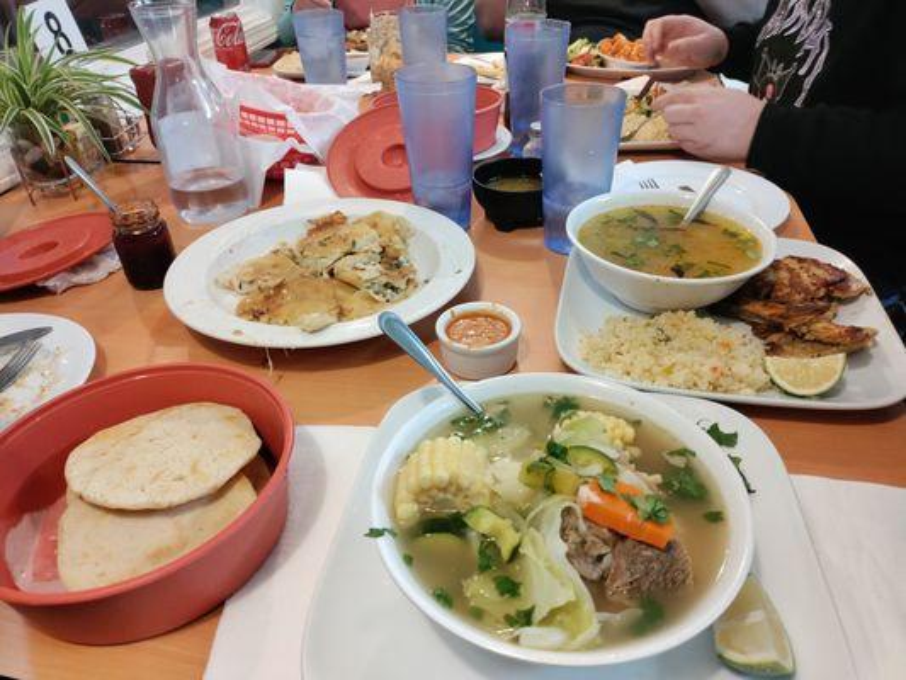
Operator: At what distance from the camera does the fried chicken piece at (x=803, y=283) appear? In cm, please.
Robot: It's 62.4 cm away.
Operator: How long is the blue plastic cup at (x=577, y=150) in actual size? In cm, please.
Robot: It comes to about 15.1 cm.
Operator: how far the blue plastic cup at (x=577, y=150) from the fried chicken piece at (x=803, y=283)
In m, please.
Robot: That's roughly 0.221 m.
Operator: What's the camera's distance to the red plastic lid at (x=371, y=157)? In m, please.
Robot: About 0.860 m from the camera.
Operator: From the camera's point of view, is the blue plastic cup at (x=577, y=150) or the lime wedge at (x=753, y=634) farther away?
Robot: The more distant is the blue plastic cup.
